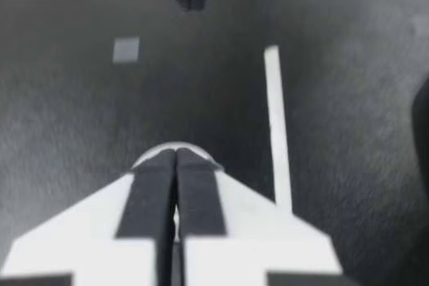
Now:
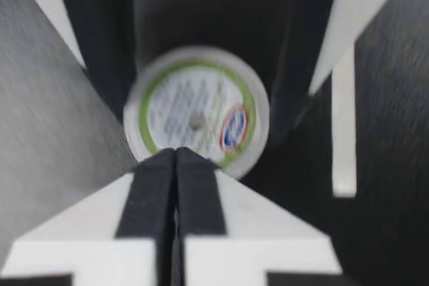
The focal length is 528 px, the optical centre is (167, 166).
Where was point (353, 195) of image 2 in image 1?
hidden
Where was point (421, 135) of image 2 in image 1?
[330, 191]
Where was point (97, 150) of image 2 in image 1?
hidden
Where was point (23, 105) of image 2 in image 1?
[62, 182]
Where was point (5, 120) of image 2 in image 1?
[49, 192]
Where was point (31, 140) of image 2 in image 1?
[66, 204]
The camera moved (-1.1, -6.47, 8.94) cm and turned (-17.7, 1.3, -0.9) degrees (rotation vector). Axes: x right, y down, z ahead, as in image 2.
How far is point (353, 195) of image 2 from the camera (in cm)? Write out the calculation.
Match in image 1: hidden, so can't triangulate
Estimated depth ≈ 19.8 cm
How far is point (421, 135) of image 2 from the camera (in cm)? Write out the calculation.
Match in image 1: (330, 191)
Lens distortion: small
With the camera's turn undone = (330, 191) rotated by (17.7, -1.3, 0.9) degrees = (323, 28)
Parallax in y = 28 − 135 = -107 px
Pixels from centre = 28 − 166 = -138 px
Depth = (focal length × move down − pixels from centre × move ahead) ÷ parallax = (528 × (-6.47) − (-138) × 8.94) ÷ (-107) = (-3416.16 − (-1233.72)) ÷ (-107) = -2182.44 ÷ (-107) = 20.4 cm
